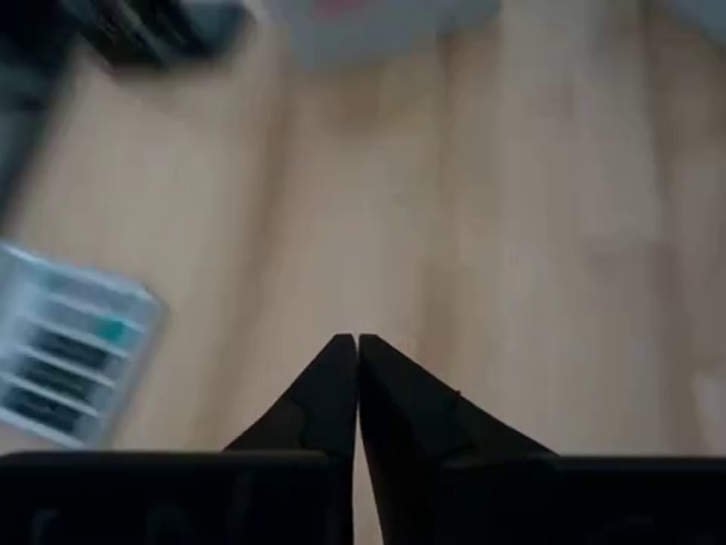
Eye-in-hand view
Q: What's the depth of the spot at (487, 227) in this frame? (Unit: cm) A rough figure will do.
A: Estimated at 33 centimeters.
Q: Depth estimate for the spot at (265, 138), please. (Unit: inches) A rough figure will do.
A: It's about 16 inches away.
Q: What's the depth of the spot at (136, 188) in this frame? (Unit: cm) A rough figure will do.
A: The depth is 42 centimeters.
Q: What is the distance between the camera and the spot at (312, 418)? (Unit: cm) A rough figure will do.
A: Around 7 centimeters.
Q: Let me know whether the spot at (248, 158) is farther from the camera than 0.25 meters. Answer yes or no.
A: Yes
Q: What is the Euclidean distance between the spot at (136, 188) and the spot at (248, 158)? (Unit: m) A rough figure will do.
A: Best guess: 0.11 meters.
